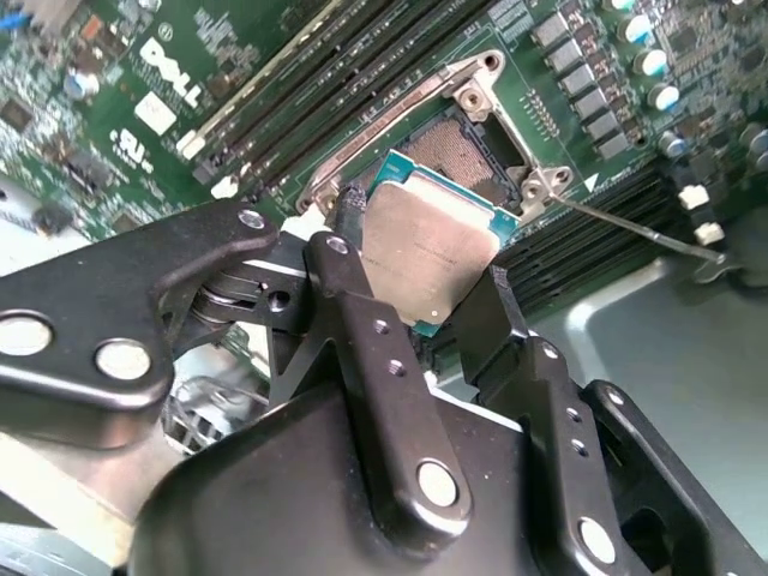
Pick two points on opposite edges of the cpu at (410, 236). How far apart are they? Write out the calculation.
Actual size ≈ 4.4 cm
Edges: (365, 206), (476, 280)
Size in pixels = sqrt((476 - 365)^2 + (280 - 206)^2) = 133 px
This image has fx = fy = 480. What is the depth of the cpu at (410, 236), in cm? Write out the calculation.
Depth = focal length * actual size / size in pixels = 480 * 4.4 / 133 = 15.9 cm
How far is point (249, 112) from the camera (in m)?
0.183
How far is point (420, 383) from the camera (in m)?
0.079
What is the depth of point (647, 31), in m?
0.161
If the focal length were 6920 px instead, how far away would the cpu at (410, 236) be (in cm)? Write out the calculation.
Depth = focal length * actual size / size in pixels = 6920 * 4.4 / 133 = 228.9 cm
